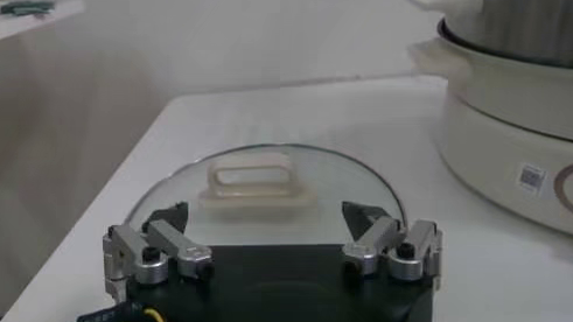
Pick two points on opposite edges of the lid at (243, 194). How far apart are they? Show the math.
Real span ≈ 28.3 cm
Edges: (145, 194), (395, 194)
Span in the image = 395 - 145 = 250 px
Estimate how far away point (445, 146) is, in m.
0.419
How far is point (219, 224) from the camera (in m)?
0.395
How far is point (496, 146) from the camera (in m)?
0.332
